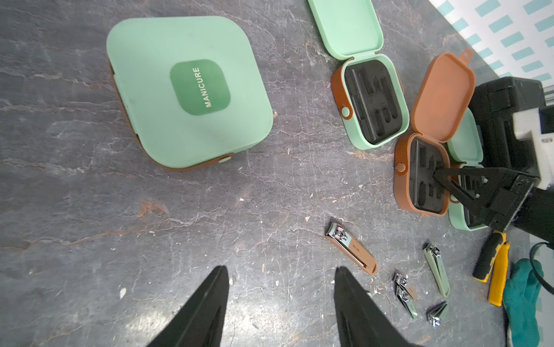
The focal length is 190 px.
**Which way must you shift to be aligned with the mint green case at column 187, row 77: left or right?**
left

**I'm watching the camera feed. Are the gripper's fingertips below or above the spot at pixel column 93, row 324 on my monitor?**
Above

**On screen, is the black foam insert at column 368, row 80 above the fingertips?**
Yes

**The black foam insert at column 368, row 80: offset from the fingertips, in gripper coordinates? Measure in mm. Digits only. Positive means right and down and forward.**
119, -70, 218

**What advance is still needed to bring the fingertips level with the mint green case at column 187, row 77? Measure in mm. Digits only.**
102

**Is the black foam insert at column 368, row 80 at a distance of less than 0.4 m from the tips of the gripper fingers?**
Yes

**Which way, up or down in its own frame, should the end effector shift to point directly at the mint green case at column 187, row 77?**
up

